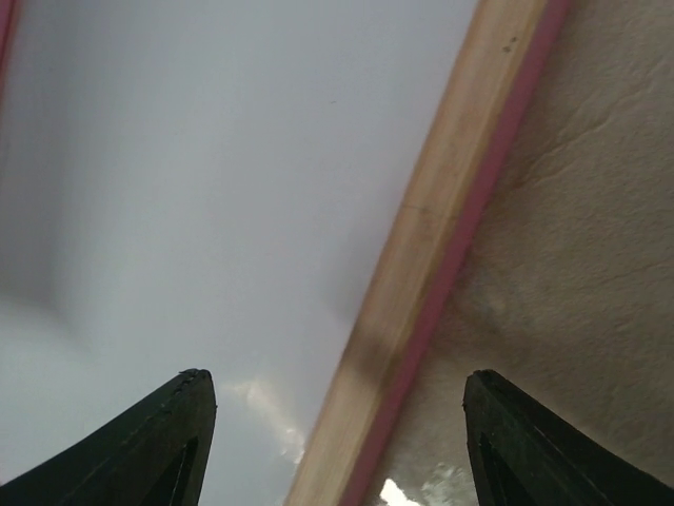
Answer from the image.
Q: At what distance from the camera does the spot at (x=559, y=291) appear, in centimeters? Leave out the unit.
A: 10.2
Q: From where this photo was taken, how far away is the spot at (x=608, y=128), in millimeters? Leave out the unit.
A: 98
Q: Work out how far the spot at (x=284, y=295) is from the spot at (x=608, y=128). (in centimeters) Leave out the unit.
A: 10.7
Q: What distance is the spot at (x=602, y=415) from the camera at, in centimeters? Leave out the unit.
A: 9.6
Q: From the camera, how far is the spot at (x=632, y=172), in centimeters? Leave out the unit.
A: 9.6
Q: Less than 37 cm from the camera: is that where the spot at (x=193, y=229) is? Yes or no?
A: Yes
